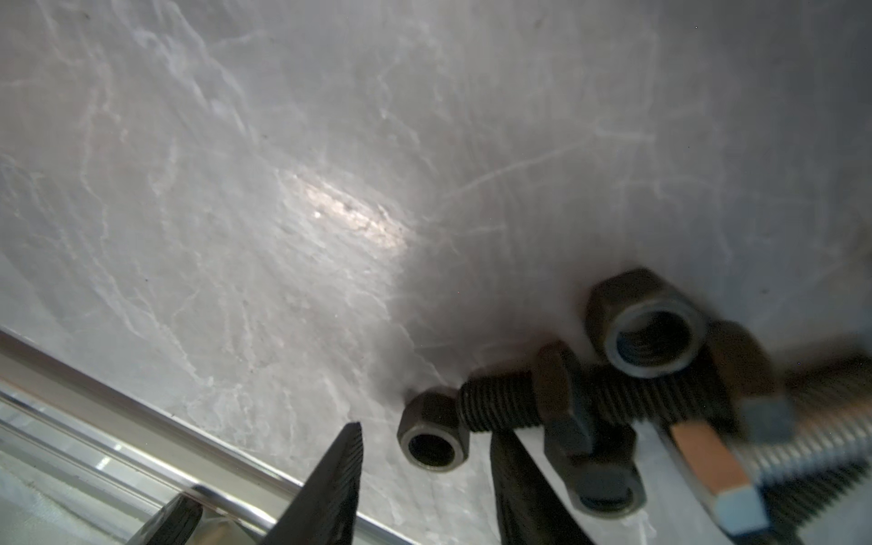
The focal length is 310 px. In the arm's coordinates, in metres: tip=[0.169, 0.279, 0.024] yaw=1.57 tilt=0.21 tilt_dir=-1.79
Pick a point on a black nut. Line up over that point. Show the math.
Black nut: pixel (431, 434)
Spot straight below the gripper: (423, 439)
Offset right in the image ≈ 0.002 m
Offset up in the image ≈ -0.003 m
Image right, in the arm's axes = (cos(yaw), sin(yaw)) = (cos(1.57), sin(1.57)) = (0.001, 1.000)
Image up, in the arm's axes = (-sin(yaw), cos(yaw)) = (-1.000, 0.001)
Move = offset right · image right + offset up · image up = 0.002 · (0.001, 1.000) + (-0.003) · (-1.000, 0.001) = (0.003, 0.002) m
Goal = tip + move = (0.169, 0.279) + (0.003, 0.002) = (0.172, 0.281) m
Length of the move = √(0.003² + 0.002²) = 0.004 m
Lined up already (within 0.02 m)? 0.004 < 0.02, so yes
